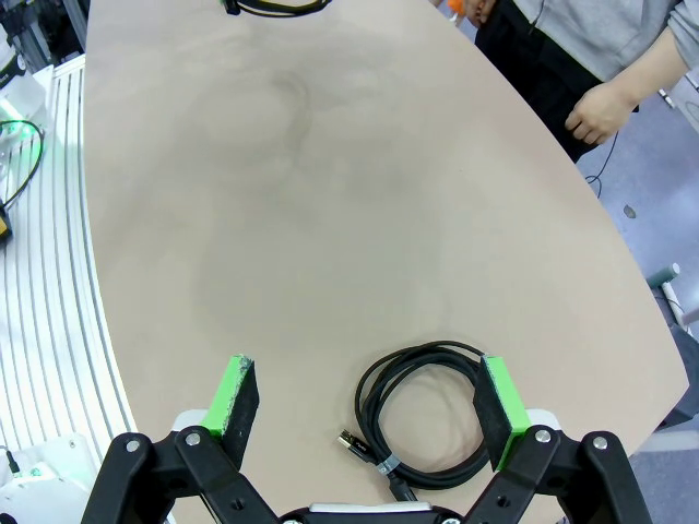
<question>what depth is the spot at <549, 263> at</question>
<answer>41 cm</answer>
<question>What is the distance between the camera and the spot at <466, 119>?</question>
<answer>47 cm</answer>
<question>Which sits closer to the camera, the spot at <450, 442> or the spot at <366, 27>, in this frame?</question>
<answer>The spot at <450, 442></answer>
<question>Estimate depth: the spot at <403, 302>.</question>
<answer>37 cm</answer>
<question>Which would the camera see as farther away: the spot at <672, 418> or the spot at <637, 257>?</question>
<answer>The spot at <637, 257></answer>
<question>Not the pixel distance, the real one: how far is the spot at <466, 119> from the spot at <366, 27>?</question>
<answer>23 cm</answer>
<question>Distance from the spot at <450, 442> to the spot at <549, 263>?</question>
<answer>23 cm</answer>
